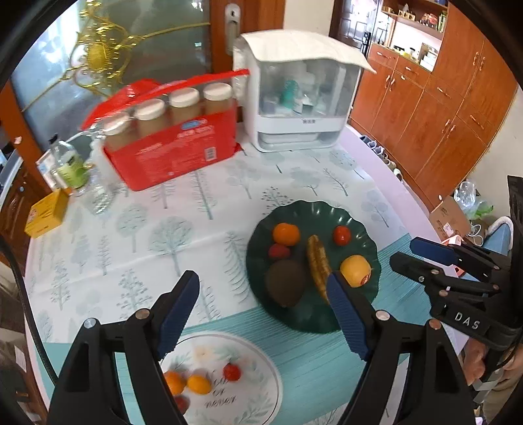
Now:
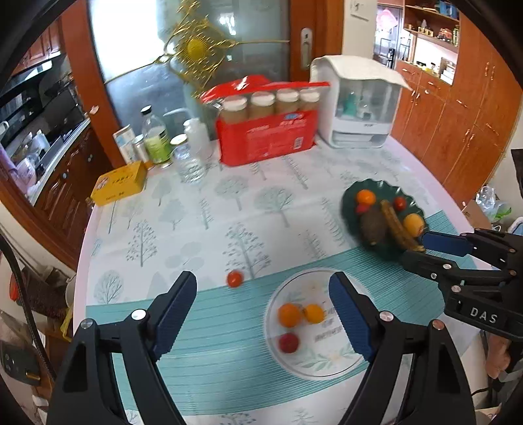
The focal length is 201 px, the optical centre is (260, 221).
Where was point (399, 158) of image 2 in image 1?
[355, 160]
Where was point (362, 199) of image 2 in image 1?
[279, 237]
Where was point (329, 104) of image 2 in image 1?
[251, 98]
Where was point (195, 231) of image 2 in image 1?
[95, 277]
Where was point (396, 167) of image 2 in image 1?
[348, 174]
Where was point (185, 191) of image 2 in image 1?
[92, 225]
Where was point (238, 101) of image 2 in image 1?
[119, 121]
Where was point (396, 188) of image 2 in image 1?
[340, 211]
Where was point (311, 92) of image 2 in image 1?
[218, 87]
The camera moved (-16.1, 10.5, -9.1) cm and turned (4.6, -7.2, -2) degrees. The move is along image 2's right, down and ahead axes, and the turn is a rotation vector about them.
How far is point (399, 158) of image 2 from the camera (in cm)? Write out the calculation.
In image 1: (355, 160)
Lens distortion: too large to triangulate
Estimated depth ≈ 56.7 cm
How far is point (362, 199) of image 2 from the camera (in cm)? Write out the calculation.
In image 1: (279, 237)
Lens distortion: too large to triangulate
Estimated depth ≈ 41.0 cm
